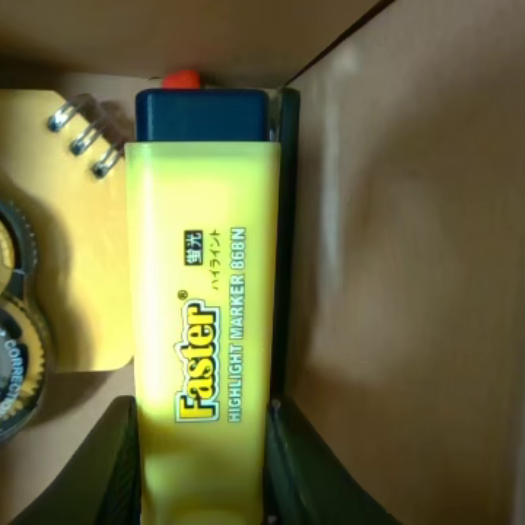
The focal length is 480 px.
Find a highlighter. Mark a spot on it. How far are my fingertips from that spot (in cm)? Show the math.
Where the fingertips would meet: pixel (194, 434), depth ≈ 9.5 cm
Highlighter: pixel (201, 159), depth ≈ 7.2 cm
Forward = object depth - fingertip depth = 7.2 - 9.5 = -2.3 cm
Right of the fingertips ≈ 0.1 cm
Down from the fingertips ≈ -5.0 cm
Distance = √(forward² + right² + down²) = √((-2.3)² + 0.1² + (-5.0)²) = 5.5 cm
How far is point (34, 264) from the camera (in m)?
0.126
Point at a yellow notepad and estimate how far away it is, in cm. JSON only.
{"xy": [32, 174], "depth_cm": 12.9}
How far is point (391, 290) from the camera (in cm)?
9.0
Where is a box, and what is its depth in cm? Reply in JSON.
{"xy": [473, 323], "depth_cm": 6.7}
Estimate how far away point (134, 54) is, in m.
0.125
